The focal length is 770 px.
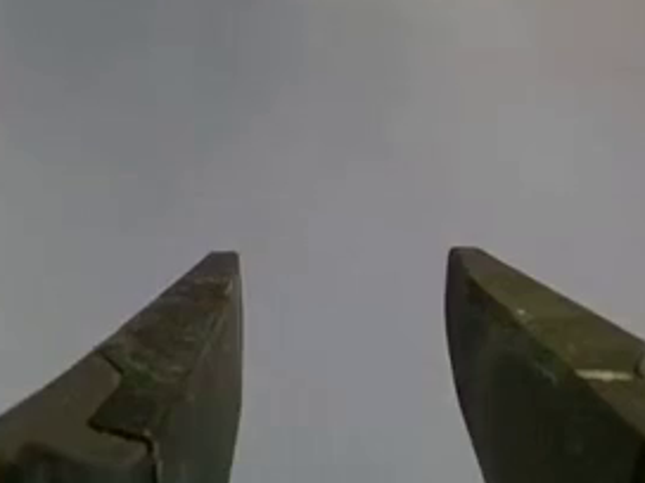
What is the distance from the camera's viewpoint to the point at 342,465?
196 mm

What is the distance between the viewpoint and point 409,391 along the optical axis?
0.203m

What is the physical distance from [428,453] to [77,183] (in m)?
0.121

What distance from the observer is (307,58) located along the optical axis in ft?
0.782

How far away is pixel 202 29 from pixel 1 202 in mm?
83

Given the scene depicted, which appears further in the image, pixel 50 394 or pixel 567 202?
pixel 567 202

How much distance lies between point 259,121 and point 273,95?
1.0 centimetres

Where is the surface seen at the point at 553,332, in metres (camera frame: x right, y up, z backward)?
(0.023, -0.009, -0.081)

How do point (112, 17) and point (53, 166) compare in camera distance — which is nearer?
point (53, 166)

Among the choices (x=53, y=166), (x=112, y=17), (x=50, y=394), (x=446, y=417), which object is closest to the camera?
(x=50, y=394)

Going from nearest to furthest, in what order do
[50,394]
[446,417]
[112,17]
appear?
[50,394], [446,417], [112,17]

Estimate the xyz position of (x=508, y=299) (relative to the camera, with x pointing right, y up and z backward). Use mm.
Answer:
(21, -6, -89)

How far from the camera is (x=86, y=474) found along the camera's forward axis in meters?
0.049

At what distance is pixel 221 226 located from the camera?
217 millimetres

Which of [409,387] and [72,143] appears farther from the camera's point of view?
[72,143]

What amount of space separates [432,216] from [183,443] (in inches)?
6.20

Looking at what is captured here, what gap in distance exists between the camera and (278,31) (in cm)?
24.2

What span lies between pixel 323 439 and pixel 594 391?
5.31 inches

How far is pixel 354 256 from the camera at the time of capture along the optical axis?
0.215 metres

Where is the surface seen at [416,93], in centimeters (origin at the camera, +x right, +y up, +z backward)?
(2.8, 4.5, -23.5)

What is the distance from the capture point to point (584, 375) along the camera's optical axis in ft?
0.237

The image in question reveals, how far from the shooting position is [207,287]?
9.3 cm
